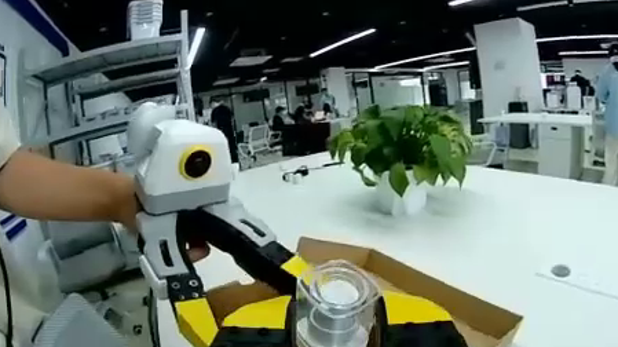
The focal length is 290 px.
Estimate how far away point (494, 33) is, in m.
4.583
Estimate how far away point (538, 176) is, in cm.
85.3
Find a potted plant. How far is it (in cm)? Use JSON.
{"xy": [412, 146], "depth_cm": 66.4}
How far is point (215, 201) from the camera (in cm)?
22.2
